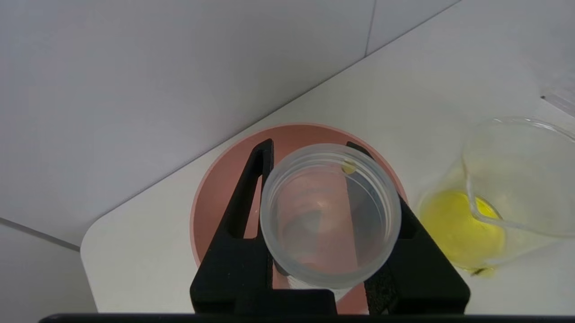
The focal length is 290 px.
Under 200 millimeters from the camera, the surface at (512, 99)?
nope

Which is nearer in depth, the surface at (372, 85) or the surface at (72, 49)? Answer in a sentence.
Of the surface at (372, 85) and the surface at (72, 49), the shallower in depth is the surface at (72, 49).

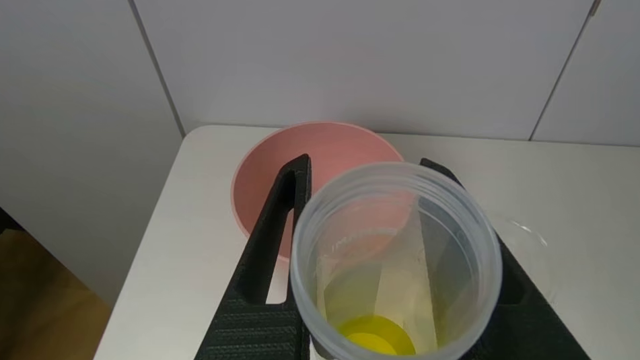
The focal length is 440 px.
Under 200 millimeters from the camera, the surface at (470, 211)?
yep

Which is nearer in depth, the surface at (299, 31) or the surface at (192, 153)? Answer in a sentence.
Of the surface at (299, 31) and the surface at (192, 153), the shallower in depth is the surface at (299, 31).

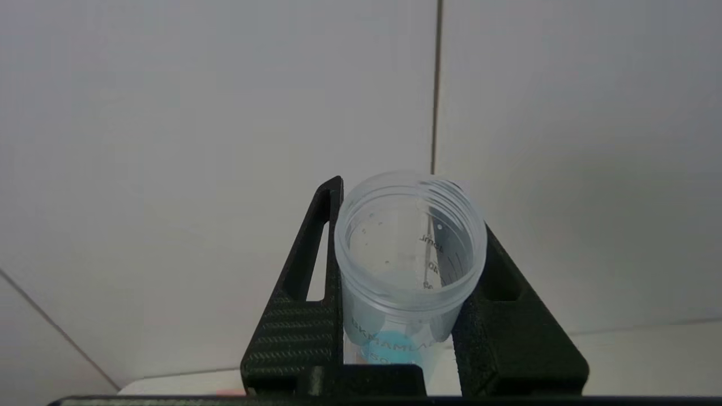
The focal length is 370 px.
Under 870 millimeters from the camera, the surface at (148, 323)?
yep

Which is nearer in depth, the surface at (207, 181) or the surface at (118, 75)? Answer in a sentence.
Of the surface at (207, 181) and the surface at (118, 75), the shallower in depth is the surface at (118, 75).

